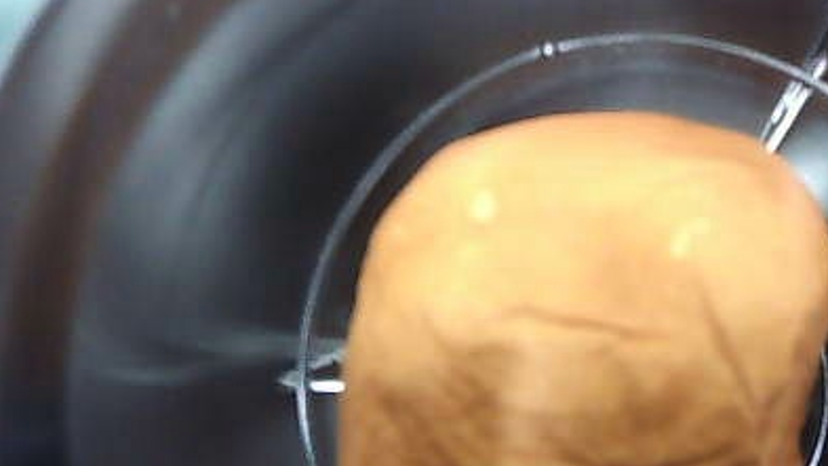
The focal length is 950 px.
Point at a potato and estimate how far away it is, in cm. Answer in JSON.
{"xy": [586, 418], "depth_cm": 7.1}
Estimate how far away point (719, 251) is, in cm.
7.4
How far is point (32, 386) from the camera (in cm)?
10.7
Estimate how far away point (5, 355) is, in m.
0.103
